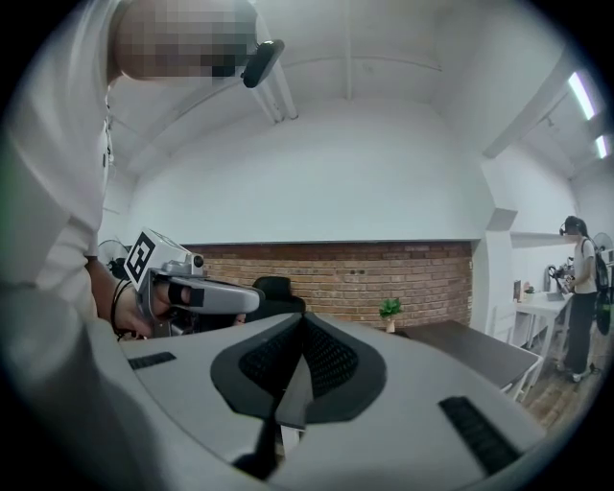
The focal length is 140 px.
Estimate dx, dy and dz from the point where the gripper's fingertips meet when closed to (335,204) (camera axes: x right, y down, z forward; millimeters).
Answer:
(205, -342, 965)

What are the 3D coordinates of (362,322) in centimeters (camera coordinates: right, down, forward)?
(41.6, 63.0, 102.0)

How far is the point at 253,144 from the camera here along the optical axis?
4.418ft

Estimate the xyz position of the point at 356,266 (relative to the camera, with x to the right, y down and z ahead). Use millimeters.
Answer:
(372, 185, 1106)

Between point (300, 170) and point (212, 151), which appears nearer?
point (300, 170)

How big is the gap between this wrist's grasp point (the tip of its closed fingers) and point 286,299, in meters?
1.017

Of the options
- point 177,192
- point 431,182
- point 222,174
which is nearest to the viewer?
point 431,182

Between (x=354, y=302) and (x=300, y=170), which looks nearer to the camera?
(x=354, y=302)

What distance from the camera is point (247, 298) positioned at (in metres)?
0.146

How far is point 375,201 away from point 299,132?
3.383 feet

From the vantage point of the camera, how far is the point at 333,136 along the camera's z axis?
1.185m

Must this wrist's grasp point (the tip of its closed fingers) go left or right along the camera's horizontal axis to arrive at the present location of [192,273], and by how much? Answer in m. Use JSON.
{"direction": "left", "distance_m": 0.167}

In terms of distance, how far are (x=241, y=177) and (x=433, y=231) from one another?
1750 mm

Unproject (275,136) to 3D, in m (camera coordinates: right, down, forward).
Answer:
(-0.353, -1.120, 1.309)

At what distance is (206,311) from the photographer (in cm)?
13.3

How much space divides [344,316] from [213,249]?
56.69 inches

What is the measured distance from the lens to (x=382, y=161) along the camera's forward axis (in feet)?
3.481

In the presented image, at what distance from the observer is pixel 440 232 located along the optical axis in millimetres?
886

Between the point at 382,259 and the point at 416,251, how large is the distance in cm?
31.1

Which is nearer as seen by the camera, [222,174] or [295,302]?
[295,302]

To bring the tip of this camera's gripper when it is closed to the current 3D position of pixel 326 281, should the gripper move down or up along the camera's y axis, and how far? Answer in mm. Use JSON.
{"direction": "down", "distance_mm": 256}

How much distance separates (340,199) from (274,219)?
53.7cm

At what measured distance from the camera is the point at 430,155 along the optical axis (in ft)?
3.245

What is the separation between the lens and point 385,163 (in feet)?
3.460

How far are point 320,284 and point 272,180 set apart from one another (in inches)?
38.68

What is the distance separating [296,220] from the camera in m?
1.109

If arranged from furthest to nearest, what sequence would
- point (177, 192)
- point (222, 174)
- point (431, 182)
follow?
point (177, 192)
point (222, 174)
point (431, 182)
